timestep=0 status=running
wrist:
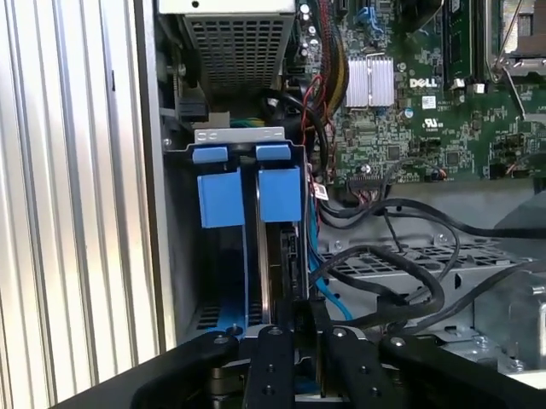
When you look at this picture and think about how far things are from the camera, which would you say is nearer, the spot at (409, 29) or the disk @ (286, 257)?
the disk @ (286, 257)
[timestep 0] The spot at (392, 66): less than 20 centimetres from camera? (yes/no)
no
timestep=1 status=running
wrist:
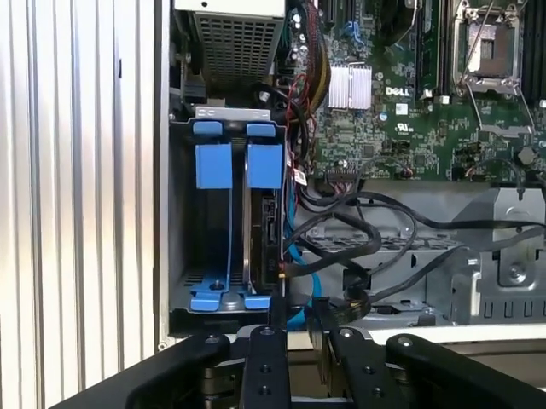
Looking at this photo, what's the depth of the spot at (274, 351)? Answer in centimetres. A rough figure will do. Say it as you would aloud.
ten centimetres
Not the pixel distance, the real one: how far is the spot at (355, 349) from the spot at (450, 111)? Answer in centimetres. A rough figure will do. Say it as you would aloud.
thirty-four centimetres
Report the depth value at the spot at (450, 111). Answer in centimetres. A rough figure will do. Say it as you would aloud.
thirty-six centimetres
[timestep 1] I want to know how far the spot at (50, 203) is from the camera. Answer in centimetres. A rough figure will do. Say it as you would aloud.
thirty-three centimetres
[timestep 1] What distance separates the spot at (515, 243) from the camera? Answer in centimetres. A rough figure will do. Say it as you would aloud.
twenty-five centimetres
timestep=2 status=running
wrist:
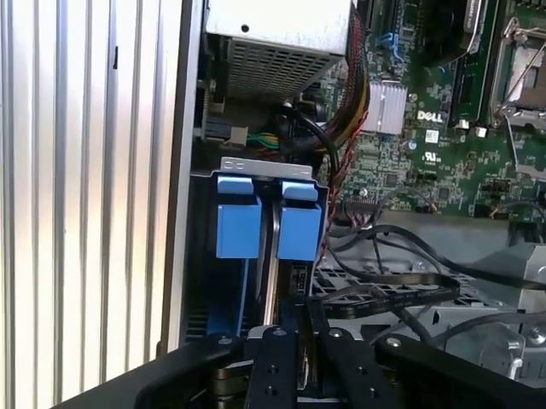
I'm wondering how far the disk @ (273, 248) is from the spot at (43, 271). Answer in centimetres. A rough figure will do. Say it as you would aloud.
twenty-four centimetres
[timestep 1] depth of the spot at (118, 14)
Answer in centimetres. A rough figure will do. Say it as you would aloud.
thirty-four centimetres
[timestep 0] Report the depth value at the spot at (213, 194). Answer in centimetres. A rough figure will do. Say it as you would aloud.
sixteen centimetres
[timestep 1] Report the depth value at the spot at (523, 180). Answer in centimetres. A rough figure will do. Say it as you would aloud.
thirty-seven centimetres
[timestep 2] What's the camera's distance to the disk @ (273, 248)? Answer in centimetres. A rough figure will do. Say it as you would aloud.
seventeen centimetres
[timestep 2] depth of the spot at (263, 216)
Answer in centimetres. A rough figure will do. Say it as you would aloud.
seventeen centimetres
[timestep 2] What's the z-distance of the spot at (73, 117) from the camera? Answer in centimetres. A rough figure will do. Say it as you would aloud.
twenty-eight centimetres
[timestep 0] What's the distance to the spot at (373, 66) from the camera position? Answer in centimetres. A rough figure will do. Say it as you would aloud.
thirty centimetres
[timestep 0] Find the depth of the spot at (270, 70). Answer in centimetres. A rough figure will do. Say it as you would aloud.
twenty-three centimetres
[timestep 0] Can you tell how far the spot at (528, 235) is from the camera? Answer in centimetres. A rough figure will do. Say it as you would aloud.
twenty-five centimetres
